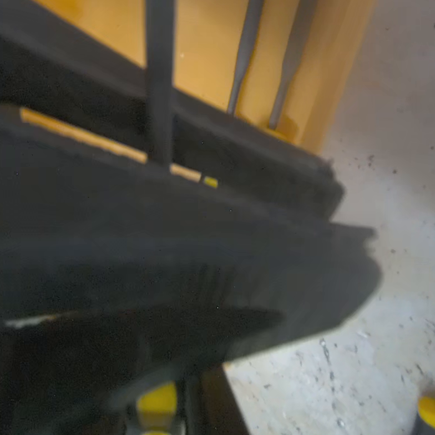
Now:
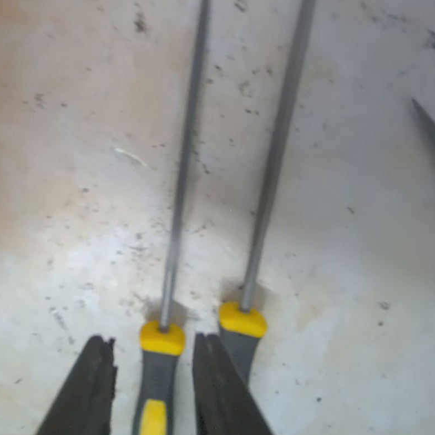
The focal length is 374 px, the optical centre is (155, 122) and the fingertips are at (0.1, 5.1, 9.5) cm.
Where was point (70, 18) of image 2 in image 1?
[427, 100]
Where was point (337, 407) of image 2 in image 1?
out of view
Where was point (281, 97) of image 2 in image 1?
out of view
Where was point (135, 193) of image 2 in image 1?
out of view
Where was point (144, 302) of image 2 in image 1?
[424, 376]
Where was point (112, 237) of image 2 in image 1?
[408, 303]
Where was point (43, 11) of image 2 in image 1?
[400, 89]
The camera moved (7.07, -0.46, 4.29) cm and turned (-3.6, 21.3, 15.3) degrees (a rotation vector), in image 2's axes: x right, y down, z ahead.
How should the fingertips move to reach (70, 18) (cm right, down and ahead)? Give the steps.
In image 1: (427, 100)
Lens distortion: small
With the camera's turn undone = (427, 100) rotated by (3.6, -21.3, -15.3) degrees = (241, 38)
Disparity in x = 241 − 70 = 171 px
Pixels from centre = 241 − 155 = 86 px
Depth = (focal length × move right − pixels from centre × move ahead) / disparity = (374 × 7.07 − 86 × 4.29) / 171 = (2644.18 − 368.94) / 171 = 2275.24 / 171 = 13.3 cm
Right of the camera ≈ -3.1 cm
Down from the camera ≈ -3.4 cm
Offset = (right, down, depth) − fingertips = (-3.1, -3.4, 13.3) − (0.1, 5.1, 9.5) = (-3.2, -8.5, 3.8) cm
Would closing now pinch that exact spot? no
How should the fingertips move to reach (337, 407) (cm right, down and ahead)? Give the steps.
In image 1: out of view, so can't triangulate
Depth ≈ 14.2 cm
Right of the camera ≈ 6.9 cm
Down from the camera ≈ 10.1 cm
Offset = (right, down, depth) − fingertips = (6.9, 10.1, 14.2) − (0.1, 5.1, 9.5) = (6.8, 5.0, 4.7) cm
Would closing now pinch that exact spot? no
